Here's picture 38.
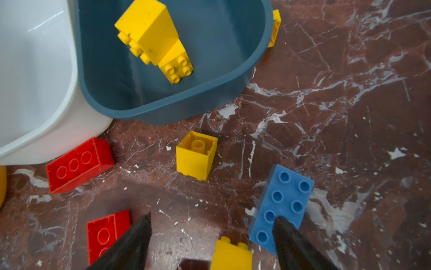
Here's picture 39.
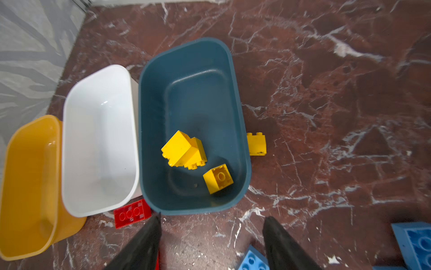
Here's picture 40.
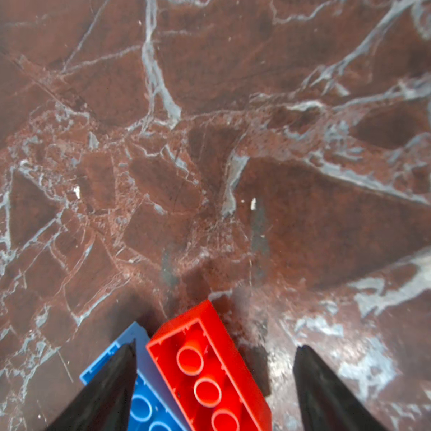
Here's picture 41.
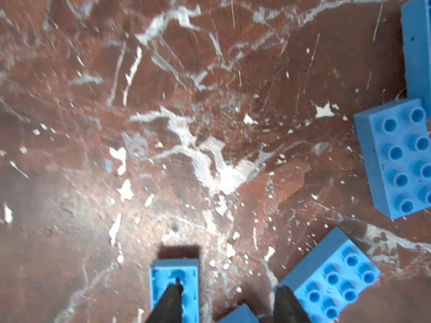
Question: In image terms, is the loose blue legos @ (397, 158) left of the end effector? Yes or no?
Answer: No

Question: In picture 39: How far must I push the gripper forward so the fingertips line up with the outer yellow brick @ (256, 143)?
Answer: 0.135 metres

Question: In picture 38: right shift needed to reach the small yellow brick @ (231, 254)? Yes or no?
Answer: Yes

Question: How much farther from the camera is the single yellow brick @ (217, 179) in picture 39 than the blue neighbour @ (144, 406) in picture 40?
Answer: 0.114 metres

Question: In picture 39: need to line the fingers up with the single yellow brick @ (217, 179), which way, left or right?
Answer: Right

